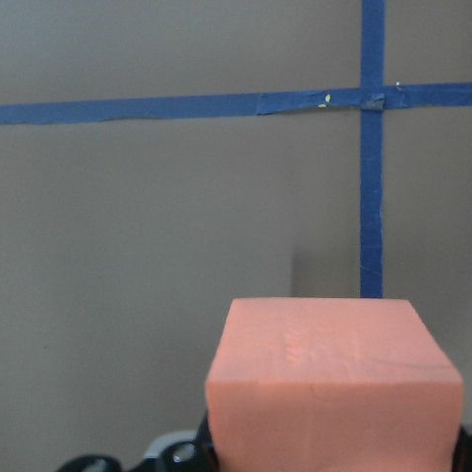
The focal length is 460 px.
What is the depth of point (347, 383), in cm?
10.4
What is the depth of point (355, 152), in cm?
20.2
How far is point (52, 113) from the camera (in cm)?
21.3
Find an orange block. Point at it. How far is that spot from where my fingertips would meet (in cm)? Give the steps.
Where the fingertips would meet: pixel (321, 402), depth ≈ 16.0 cm
Orange block: pixel (331, 383), depth ≈ 10.4 cm
Ahead = object depth - fingertip depth = 10.4 - 16.0 = -5.6 cm
Right of the fingertips ≈ -0.2 cm
Down from the fingertips ≈ -2.4 cm
Total distance = √(ahead² + right² + down²) = √((-5.6)² + (-0.2)² + (-2.4)²) = 6.1 cm
